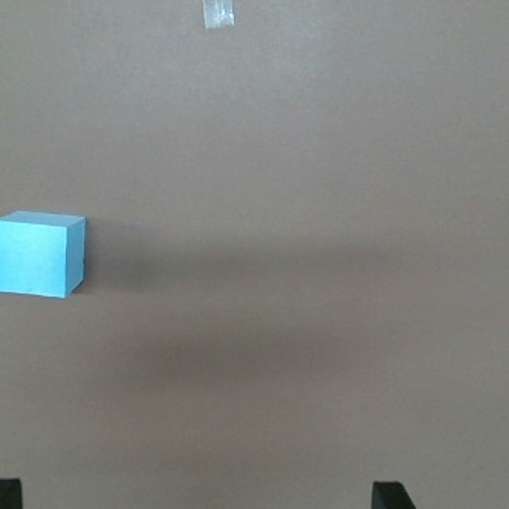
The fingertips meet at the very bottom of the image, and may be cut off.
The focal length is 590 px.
<question>what is distance of the blue block to the camera
(A) 149.5 cm
(B) 47.8 cm
(C) 84.5 cm</question>
<answer>B</answer>
<question>side-to-side offset of the blue block from fingertips
(A) 15.2 cm to the left
(B) 15.2 cm to the right</question>
<answer>A</answer>
